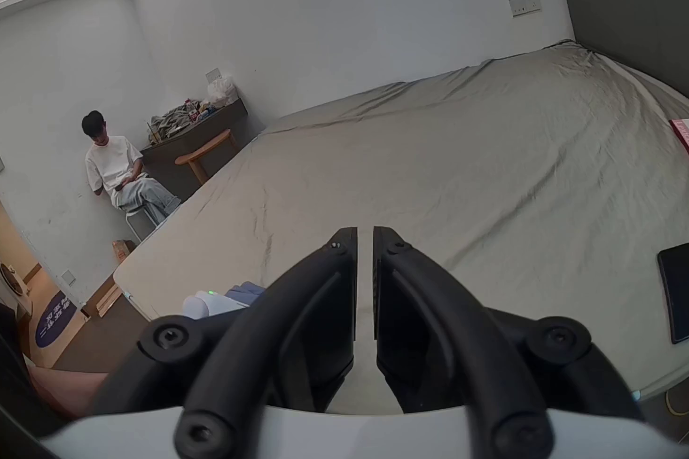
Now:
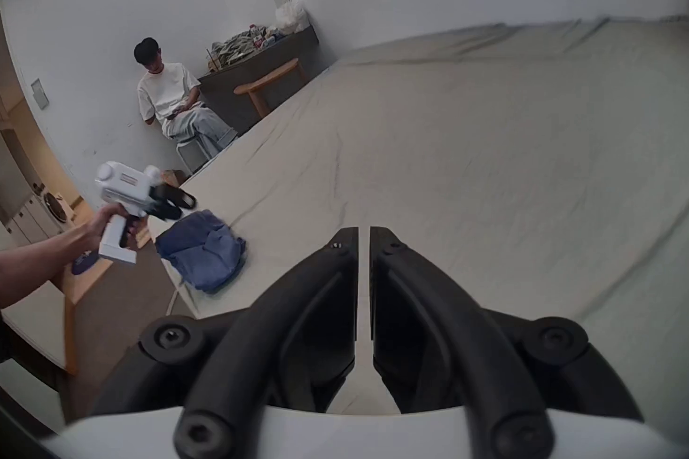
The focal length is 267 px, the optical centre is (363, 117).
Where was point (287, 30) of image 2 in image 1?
[218, 104]
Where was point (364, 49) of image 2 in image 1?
[288, 116]
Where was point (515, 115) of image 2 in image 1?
[395, 155]
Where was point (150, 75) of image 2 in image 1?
[96, 147]
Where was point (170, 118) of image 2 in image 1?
[118, 189]
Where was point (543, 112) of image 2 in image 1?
[416, 150]
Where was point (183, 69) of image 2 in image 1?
[126, 142]
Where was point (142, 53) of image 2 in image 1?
[89, 125]
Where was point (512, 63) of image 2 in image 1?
[402, 114]
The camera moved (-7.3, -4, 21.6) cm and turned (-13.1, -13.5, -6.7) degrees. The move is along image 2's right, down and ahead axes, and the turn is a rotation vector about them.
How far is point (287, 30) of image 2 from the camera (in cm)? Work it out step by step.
Match in image 1: (218, 104)
Lens distortion: too large to triangulate
Estimated depth ≈ 171.4 cm
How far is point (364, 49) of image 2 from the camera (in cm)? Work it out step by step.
Match in image 1: (288, 116)
Lens distortion: small
Corrected for the turn = (288, 116) rotated by (13.1, 13.5, 6.7) degrees = (356, 50)
Shift in x = 356 - 364 = -8 px, too small to triangulate
Estimated depth ≈ 158.8 cm
